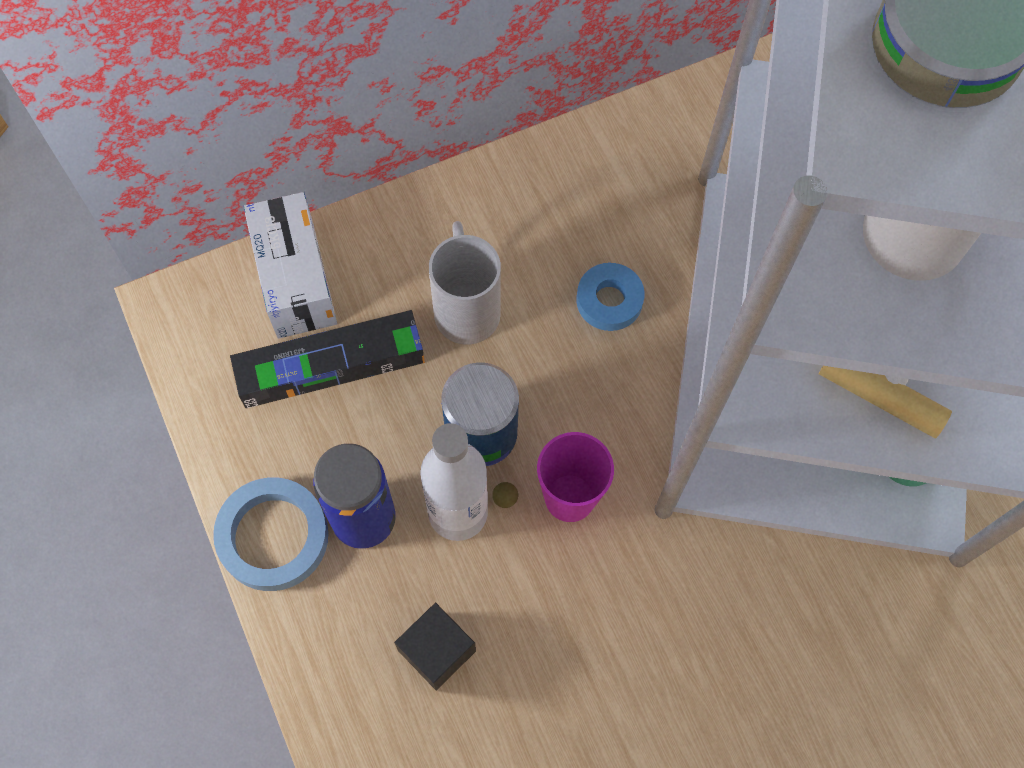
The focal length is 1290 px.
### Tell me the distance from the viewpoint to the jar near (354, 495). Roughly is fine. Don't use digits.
one hundred fifteen centimetres

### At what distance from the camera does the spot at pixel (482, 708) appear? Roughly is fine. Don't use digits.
one hundred twenty-three centimetres

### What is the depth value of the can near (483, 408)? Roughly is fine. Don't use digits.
one hundred twenty-two centimetres

